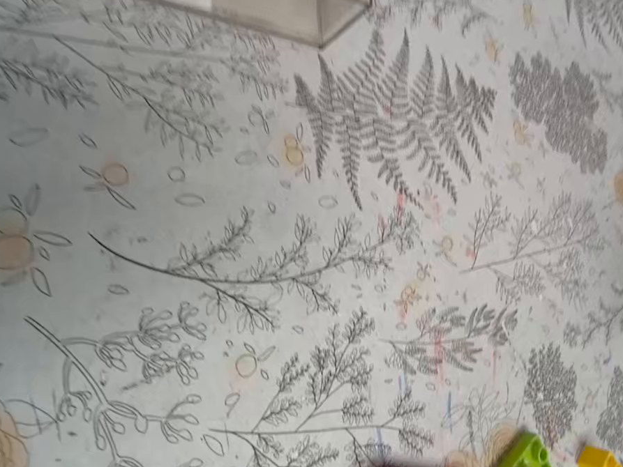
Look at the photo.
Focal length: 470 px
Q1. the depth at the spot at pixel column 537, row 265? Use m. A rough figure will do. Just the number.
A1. 0.31

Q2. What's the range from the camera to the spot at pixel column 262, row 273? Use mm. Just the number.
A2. 219

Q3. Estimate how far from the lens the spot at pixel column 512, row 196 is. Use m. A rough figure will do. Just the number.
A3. 0.31

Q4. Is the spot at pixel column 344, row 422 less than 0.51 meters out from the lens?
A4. Yes.

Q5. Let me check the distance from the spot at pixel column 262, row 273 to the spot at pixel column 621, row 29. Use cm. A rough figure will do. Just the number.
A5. 43

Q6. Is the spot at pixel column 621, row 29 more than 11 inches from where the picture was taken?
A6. Yes.

